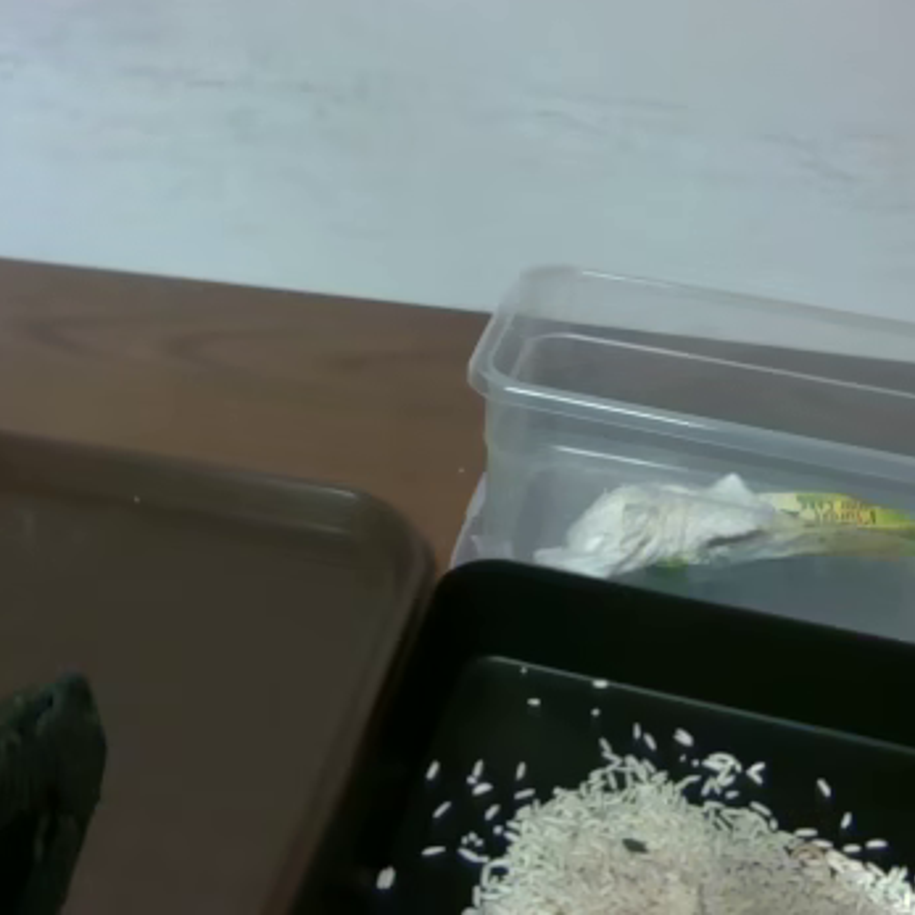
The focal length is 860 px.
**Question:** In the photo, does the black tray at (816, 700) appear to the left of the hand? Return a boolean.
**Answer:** False

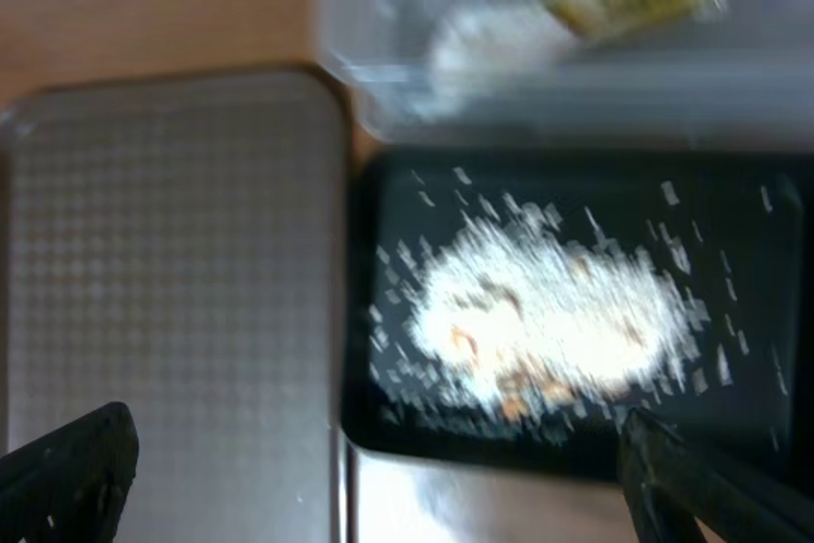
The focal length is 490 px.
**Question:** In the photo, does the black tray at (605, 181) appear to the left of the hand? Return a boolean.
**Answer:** False

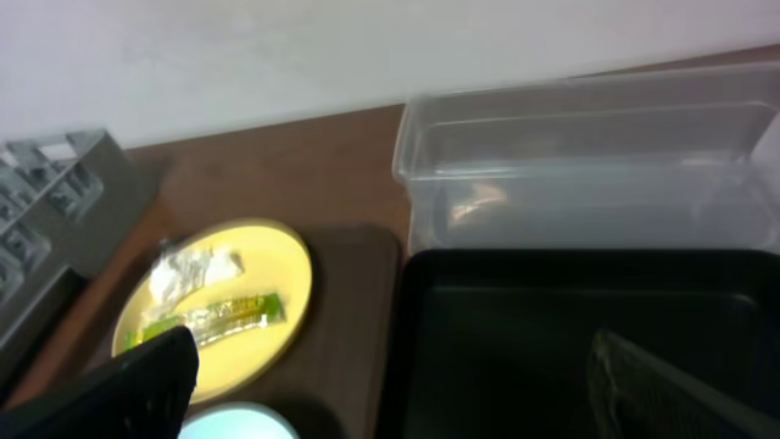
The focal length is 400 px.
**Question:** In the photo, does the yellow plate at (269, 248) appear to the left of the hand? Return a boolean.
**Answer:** True

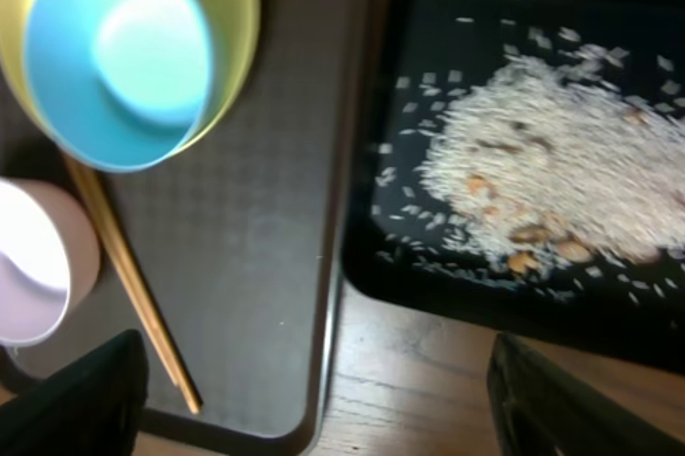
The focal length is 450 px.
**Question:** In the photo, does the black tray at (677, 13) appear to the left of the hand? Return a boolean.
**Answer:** False

